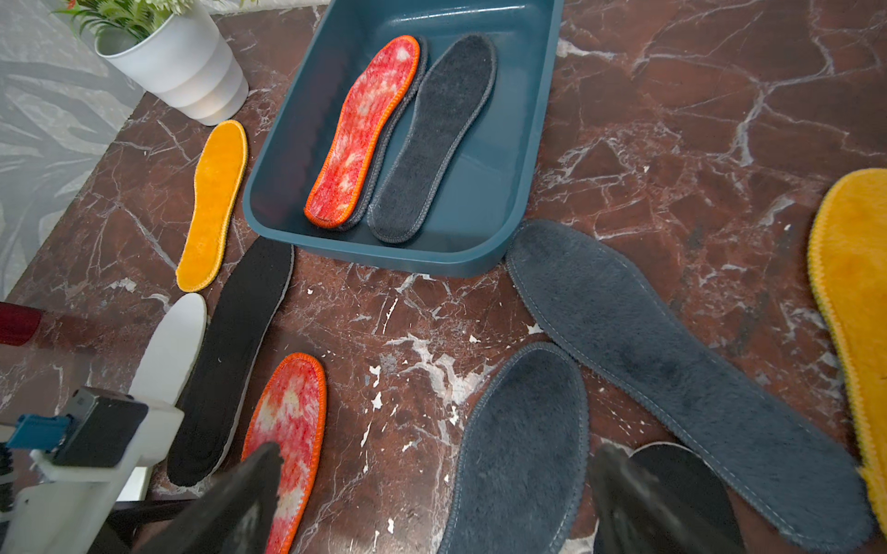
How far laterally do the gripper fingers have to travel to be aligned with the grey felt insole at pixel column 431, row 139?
4mm to the left or so.
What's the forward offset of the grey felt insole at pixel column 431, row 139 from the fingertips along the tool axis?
That'd be 287mm.
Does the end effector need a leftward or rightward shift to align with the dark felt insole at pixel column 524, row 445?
It's right for the dark felt insole at pixel column 524, row 445.
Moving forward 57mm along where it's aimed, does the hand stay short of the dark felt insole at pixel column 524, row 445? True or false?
True.
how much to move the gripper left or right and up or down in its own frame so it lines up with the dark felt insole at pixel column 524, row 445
The sideways and vertical offset from the gripper's axis to the dark felt insole at pixel column 524, row 445 is 63mm to the right and 108mm down.
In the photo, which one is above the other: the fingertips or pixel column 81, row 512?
In the photo, the fingertips are above pixel column 81, row 512.
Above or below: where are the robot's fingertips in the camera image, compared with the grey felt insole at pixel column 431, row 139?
In the camera image, the robot's fingertips are below the grey felt insole at pixel column 431, row 139.
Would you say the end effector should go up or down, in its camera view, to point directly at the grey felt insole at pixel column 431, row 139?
Nudge it up.
